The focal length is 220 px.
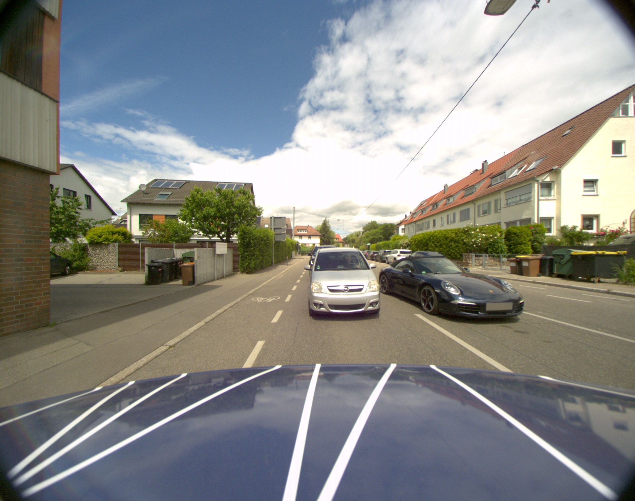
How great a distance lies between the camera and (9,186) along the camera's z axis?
3815 millimetres

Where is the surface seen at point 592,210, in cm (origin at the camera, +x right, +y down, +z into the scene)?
(2140, -330, 1742)

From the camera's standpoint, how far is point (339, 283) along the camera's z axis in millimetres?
4937

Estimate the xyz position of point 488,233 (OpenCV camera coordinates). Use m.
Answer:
(13.15, -1.52, 17.23)

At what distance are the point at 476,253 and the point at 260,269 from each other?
16815mm

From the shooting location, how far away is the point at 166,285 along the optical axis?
33.5 ft

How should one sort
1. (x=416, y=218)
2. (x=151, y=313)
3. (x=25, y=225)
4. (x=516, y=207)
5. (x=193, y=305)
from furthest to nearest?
(x=416, y=218), (x=516, y=207), (x=193, y=305), (x=151, y=313), (x=25, y=225)

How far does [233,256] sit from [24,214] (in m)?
9.97

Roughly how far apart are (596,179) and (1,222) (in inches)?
1201

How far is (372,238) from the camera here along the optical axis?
54.2 metres

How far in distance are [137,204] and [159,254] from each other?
1824cm

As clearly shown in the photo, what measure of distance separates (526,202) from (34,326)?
27.9 m

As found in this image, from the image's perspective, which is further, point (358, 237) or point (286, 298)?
point (358, 237)

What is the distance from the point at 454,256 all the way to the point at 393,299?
14836 millimetres

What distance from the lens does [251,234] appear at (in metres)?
13.6

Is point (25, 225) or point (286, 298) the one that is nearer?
point (25, 225)

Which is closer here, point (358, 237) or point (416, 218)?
point (416, 218)

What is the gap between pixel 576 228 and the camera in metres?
17.1

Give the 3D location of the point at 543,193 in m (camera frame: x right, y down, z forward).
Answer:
(18.44, -4.91, 18.33)

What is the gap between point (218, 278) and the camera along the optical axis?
11619mm

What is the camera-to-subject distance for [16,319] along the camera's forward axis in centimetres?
392

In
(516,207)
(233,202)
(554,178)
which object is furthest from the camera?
(516,207)

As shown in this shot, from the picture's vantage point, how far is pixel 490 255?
15481mm
